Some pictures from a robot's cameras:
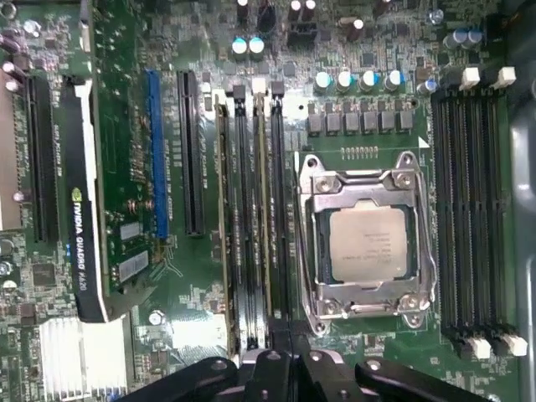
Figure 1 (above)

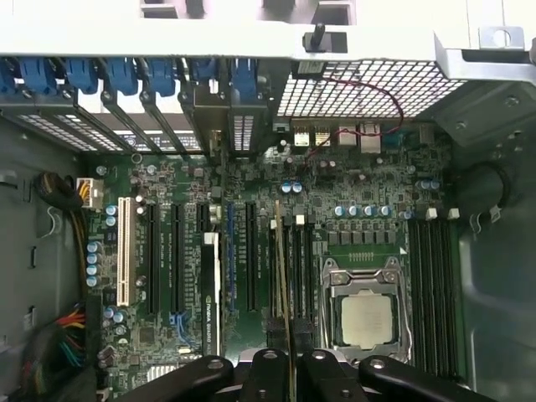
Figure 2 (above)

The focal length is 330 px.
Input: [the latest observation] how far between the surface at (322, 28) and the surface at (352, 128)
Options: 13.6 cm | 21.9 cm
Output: 13.6 cm
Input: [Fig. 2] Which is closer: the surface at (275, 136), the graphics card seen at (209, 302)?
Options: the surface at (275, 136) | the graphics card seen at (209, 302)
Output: the graphics card seen at (209, 302)
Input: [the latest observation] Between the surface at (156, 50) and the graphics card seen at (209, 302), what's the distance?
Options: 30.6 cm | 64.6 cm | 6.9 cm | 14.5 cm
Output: 14.5 cm
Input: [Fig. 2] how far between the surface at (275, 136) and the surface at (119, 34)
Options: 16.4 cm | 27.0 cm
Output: 16.4 cm
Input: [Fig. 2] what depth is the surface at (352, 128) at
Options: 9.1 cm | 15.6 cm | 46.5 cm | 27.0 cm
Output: 27.0 cm
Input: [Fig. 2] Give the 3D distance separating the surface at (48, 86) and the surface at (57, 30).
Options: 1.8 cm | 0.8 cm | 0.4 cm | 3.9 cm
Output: 3.9 cm
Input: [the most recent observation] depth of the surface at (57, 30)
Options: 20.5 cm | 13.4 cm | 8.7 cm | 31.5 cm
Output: 13.4 cm
